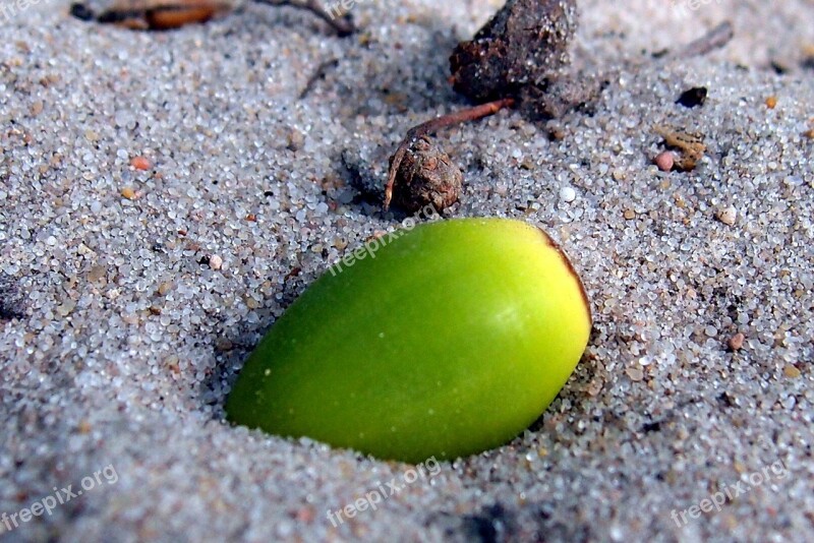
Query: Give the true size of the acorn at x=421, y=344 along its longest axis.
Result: The estimate for the length of the acorn at x=421, y=344 is 22 millimetres.
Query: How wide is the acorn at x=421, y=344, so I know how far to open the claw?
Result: To fit around the acorn at x=421, y=344, the fingers should spread 13 millimetres.
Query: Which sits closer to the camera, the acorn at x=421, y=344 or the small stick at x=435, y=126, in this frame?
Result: Comparing how far the acorn at x=421, y=344 and the small stick at x=435, y=126 are from the camera, the nearer is the acorn.
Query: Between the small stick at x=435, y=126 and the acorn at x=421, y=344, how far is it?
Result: A straight line from the acorn at x=421, y=344 to the small stick at x=435, y=126 would be 26 millimetres long.
